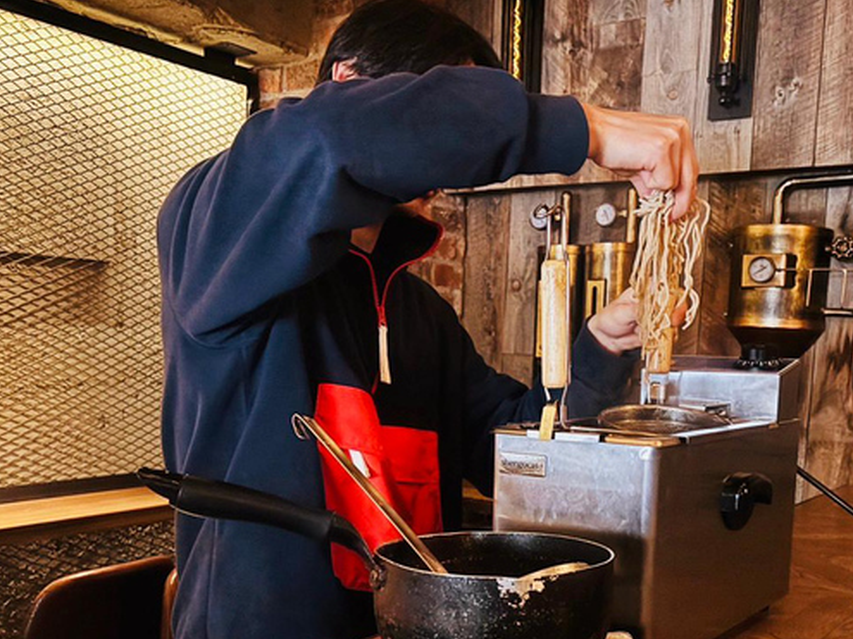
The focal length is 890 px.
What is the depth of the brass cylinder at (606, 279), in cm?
276.4
